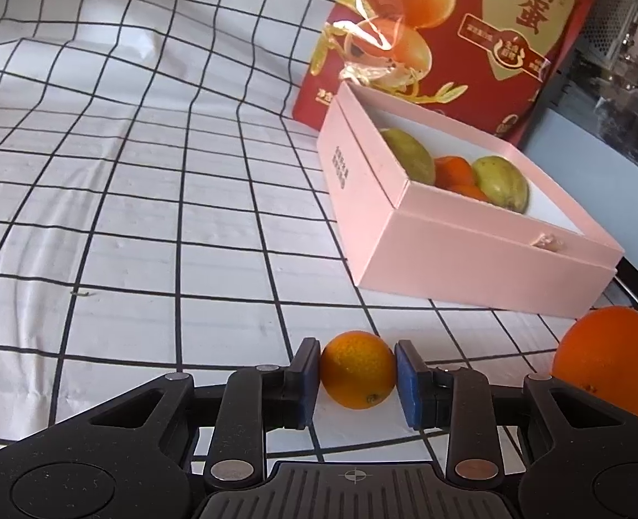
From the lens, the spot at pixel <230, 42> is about 37.6cm away.
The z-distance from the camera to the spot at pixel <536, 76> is 36.7cm.
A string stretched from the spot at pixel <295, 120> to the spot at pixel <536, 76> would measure 26.7cm.
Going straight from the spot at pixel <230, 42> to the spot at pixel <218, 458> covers 40.8cm.
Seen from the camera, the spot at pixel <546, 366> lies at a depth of 22.3cm.
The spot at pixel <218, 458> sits 6.5cm from the camera.
